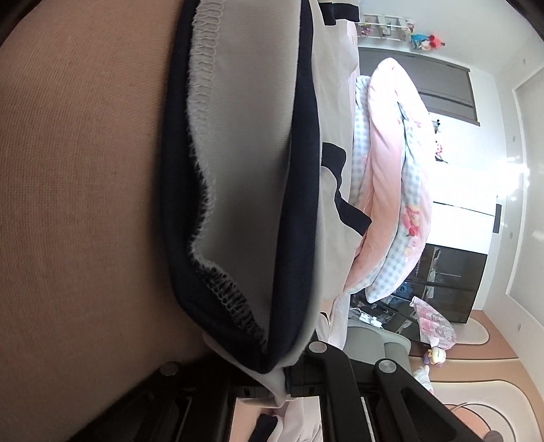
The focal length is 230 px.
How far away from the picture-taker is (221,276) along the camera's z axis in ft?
0.202

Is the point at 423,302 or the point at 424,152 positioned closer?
the point at 424,152

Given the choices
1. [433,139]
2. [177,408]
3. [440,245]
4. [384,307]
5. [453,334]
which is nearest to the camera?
[177,408]

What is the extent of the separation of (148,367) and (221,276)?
0.043 m

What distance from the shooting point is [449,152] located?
1.776 meters

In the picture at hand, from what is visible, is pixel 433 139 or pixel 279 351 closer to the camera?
pixel 279 351

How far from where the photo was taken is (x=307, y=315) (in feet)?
0.198

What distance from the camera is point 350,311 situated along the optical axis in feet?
4.859

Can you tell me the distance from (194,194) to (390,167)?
0.765 meters

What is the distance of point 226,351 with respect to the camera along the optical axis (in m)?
0.065

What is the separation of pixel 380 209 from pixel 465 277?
201.3 centimetres

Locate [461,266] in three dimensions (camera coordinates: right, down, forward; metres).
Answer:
(1.946, 0.401, 1.668)

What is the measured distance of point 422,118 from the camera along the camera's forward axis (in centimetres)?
64.9

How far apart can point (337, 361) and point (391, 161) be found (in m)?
0.760

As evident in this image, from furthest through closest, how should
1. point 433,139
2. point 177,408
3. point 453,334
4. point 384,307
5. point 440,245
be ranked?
point 384,307, point 440,245, point 453,334, point 433,139, point 177,408

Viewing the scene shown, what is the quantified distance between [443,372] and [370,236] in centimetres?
150.6

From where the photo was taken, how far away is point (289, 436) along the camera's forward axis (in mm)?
114

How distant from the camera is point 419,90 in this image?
6.508ft

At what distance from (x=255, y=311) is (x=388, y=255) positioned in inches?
31.62

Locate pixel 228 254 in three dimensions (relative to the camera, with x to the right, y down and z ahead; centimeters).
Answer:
(-1.3, 1.0, 6.4)

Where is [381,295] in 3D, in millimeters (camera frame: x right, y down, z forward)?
(420, 277, 755)

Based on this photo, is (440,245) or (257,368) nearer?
(257,368)

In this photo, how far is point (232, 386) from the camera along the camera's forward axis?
6.2cm
